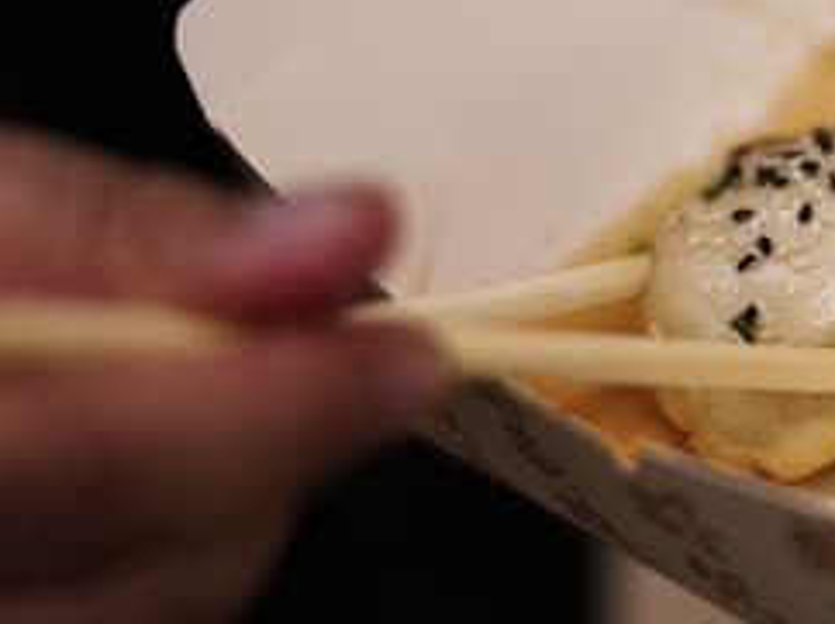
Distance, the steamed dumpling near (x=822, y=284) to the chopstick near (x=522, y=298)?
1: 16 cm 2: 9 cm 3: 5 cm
3
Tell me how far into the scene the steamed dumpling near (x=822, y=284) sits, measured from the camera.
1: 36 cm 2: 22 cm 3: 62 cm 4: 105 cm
1
